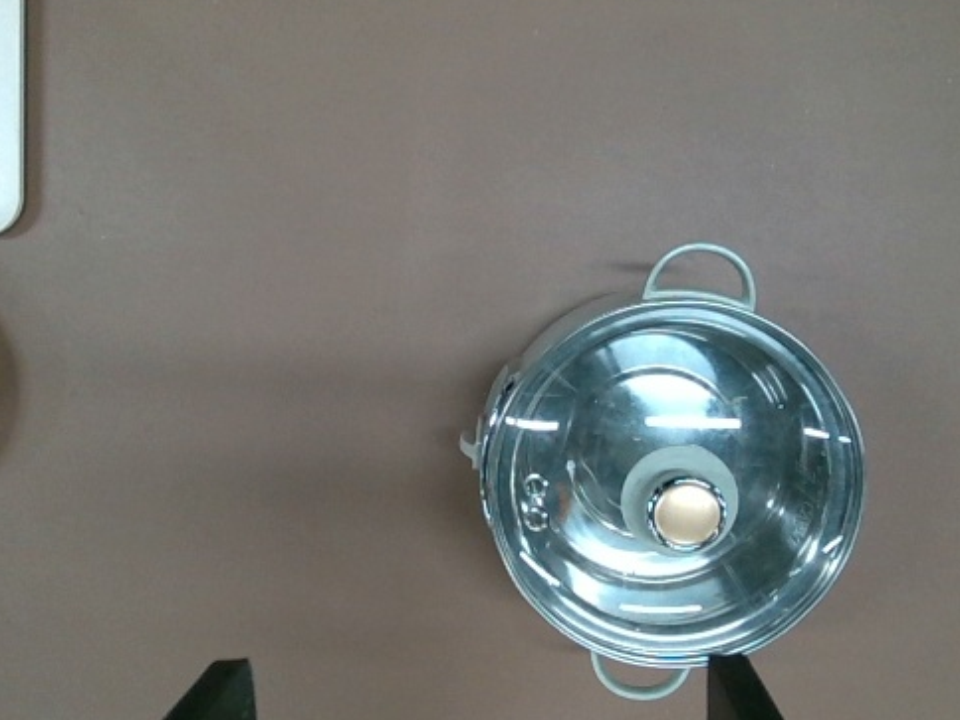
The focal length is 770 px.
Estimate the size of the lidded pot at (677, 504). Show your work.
Real span ≈ 25.0 cm
Edges: (555, 324), (785, 630)
Span in the image = sqrt((785 - 555)^2 + (630 - 324)^2) = 383 px
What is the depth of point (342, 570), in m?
0.642
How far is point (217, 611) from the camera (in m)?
0.650
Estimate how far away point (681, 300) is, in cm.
47.3
